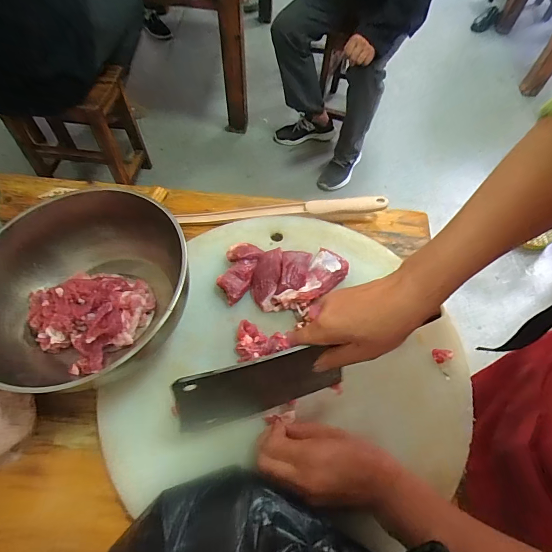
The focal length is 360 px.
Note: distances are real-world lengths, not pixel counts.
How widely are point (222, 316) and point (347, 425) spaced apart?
19.4cm

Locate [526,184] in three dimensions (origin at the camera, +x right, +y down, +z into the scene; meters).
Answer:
(0.177, -0.065, 0.258)

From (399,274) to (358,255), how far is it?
0.648 feet

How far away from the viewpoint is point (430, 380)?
41.5 cm

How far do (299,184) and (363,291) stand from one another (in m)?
1.443

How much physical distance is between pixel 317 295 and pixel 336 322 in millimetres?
153

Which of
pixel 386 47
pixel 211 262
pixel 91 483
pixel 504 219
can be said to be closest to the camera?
pixel 504 219

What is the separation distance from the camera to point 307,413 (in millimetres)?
396

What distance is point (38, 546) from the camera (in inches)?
13.74

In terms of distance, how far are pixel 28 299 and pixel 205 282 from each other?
209mm

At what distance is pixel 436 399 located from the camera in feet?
1.331

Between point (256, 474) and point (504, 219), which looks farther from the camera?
point (256, 474)

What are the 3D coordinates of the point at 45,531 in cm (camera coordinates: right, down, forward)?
(-22.6, 25.0, 35.6)

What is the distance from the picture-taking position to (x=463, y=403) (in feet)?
1.314

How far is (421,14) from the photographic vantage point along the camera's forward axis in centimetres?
129.4

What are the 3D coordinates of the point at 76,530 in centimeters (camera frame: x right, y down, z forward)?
(-19.6, 25.0, 35.7)

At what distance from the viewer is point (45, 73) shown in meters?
1.140

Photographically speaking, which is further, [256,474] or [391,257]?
[391,257]

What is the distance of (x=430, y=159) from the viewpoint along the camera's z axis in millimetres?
1890

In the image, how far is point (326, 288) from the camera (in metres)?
0.460

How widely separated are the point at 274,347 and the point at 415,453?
0.184m

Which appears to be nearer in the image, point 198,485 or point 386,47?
point 198,485

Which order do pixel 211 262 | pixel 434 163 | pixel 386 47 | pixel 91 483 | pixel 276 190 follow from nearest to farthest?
pixel 91 483 → pixel 211 262 → pixel 386 47 → pixel 276 190 → pixel 434 163
